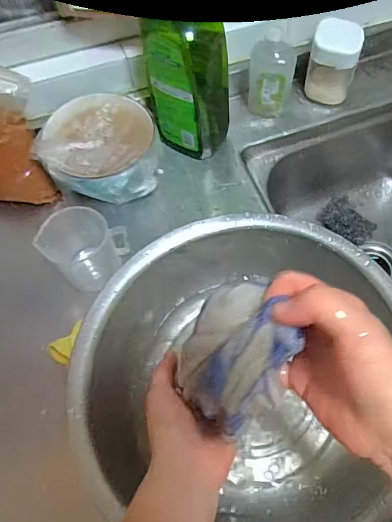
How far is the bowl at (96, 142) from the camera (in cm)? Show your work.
Edge pixels: (34, 148), (159, 148)
Real size: about 15.9 cm
Apparent size = 159 - 34 = 125 px
Focal length: about 450 px
Distance from the camera = focal length * real size / apparent size = 450 * 15.9 / 125 = 57.2 cm
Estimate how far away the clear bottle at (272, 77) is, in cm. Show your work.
Edge pixels: (277, 25), (264, 118)
Real size: about 13.3 cm
Apparent size = sqrt((277 - 264)^2 + (118 - 25)^2) = 94 px
Distance from the camera = focal length * real size / apparent size = 450 * 13.3 / 94 = 63.7 cm
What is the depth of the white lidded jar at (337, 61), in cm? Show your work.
Edge pixels: (344, 19), (321, 103)
Real size: about 13.1 cm
Apparent size = sqrt((344 - 321)^2 + (103 - 19)^2) = 87 px
Distance from the camera = focal length * real size / apparent size = 450 * 13.1 / 87 = 67.8 cm
